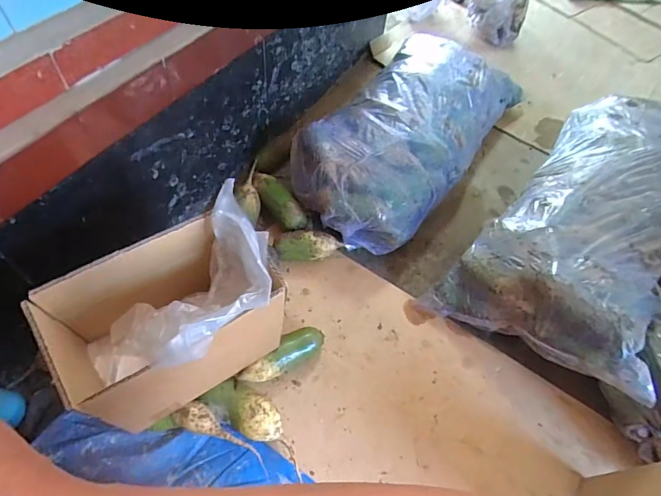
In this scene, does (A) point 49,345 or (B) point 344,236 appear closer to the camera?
(A) point 49,345

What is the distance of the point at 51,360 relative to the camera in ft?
1.47

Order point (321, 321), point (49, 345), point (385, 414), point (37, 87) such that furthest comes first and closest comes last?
point (321, 321), point (385, 414), point (37, 87), point (49, 345)

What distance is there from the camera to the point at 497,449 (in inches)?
28.42

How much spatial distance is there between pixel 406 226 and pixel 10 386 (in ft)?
2.46

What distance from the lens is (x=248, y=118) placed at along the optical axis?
35.93 inches

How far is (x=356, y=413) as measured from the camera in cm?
74.5

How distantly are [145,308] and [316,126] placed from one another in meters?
0.48

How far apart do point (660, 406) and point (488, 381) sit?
9.72 inches

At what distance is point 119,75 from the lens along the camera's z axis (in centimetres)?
58.0

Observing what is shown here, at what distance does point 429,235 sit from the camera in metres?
0.95

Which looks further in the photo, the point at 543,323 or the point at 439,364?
the point at 439,364

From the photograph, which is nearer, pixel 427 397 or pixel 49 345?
pixel 49 345

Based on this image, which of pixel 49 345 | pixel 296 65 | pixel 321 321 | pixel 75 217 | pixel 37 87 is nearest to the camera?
pixel 49 345

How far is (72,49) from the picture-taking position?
52.2cm

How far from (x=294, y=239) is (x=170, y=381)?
36.4 centimetres

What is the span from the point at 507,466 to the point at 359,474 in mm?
249

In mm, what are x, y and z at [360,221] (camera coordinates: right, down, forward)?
(56, -49, 790)

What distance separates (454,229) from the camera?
94.9cm

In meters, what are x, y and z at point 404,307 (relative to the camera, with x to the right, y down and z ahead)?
(0.147, 0.118, 0.844)

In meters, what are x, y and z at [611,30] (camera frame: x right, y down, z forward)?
(0.785, -0.607, 1.188)

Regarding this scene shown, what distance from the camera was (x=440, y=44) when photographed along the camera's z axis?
1017mm

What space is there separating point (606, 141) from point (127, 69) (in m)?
0.84
